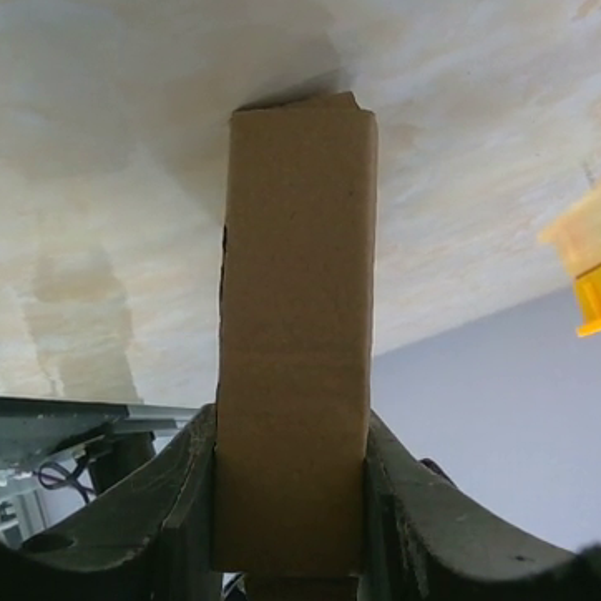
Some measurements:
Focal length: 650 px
Are the gripper fingertips closer than 10 centimetres to the plain brown cardboard box at 301,198?
a. No b. Yes
Answer: b.
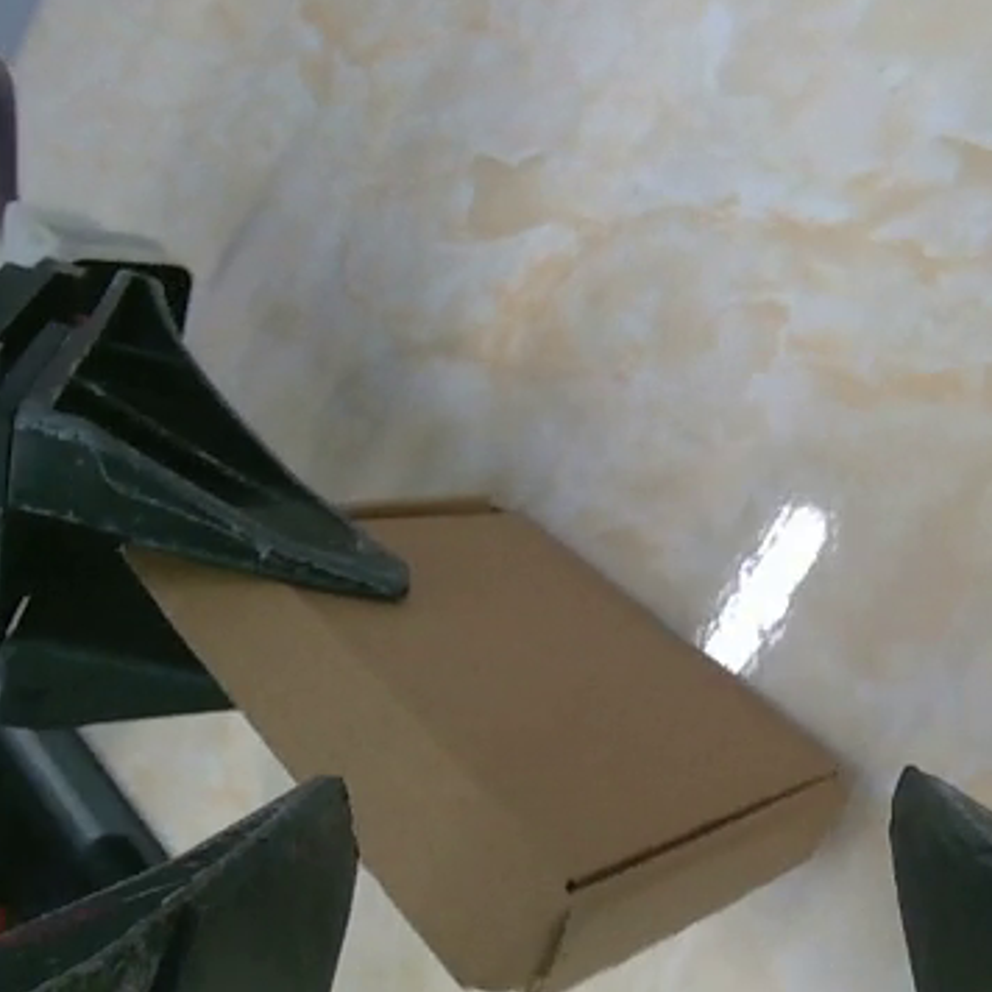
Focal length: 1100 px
Are the gripper fingertips closer than 2 centimetres to the plain brown cardboard box at 569,787?
a. No b. Yes
Answer: a.
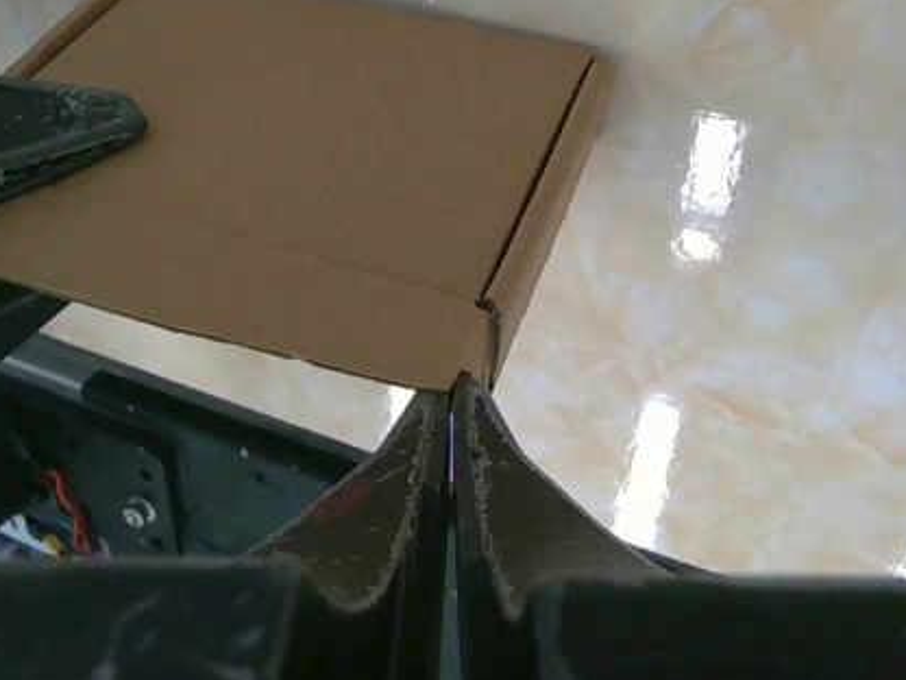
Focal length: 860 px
Are the gripper fingertips closer than 2 centimetres to the plain brown cardboard box at 340,197?
a. Yes b. No
Answer: b.
